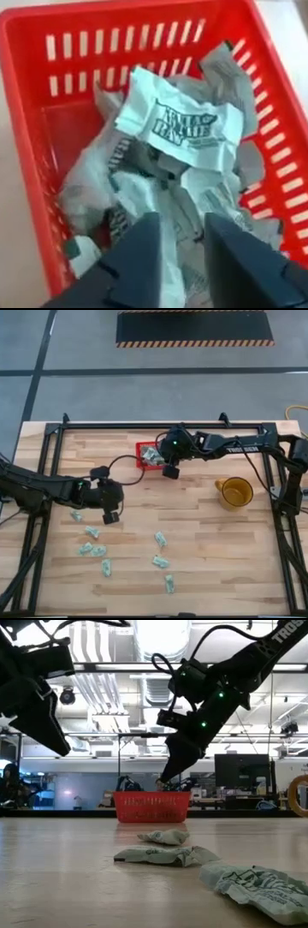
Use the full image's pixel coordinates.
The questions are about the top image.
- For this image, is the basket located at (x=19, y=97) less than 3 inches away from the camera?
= No
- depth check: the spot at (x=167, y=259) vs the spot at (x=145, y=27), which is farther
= spot at (x=145, y=27)
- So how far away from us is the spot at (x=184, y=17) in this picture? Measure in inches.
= 6.9
